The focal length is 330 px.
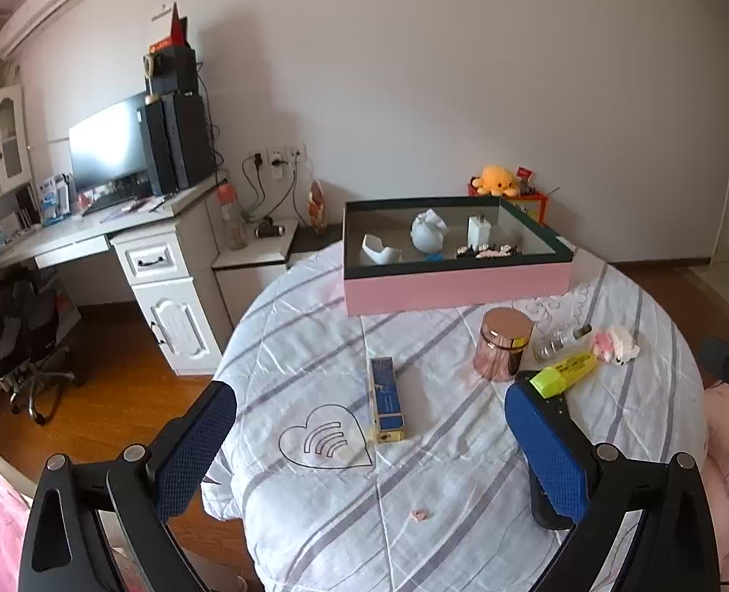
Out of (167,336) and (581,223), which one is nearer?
(167,336)

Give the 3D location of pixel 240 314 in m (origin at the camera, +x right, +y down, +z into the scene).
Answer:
(-0.506, 0.076, 1.269)

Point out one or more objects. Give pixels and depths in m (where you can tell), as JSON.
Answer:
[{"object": "blue-and-gold box", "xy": [386, 399], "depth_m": 0.243}, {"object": "white desk", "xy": [112, 238], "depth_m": 0.869}, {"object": "office chair", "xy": [22, 344]}, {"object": "rose-gold jar", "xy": [502, 344], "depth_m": 0.246}]

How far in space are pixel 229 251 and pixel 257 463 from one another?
1.141 meters

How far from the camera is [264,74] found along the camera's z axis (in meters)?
1.091

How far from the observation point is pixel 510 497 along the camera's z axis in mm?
169

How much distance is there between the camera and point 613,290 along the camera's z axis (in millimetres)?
353

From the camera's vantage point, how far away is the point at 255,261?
114.5cm

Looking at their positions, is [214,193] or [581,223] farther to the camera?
[581,223]

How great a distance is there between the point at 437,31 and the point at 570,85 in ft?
2.410

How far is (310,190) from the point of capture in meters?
1.261

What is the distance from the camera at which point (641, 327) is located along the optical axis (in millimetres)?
285

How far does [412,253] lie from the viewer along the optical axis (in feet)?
1.534

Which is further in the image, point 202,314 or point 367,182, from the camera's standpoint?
point 367,182

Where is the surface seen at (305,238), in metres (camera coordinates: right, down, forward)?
(-0.247, -0.241, 1.346)

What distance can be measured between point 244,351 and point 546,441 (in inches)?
11.71

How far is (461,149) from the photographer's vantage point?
1.319 meters

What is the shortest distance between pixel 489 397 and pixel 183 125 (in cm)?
124.5
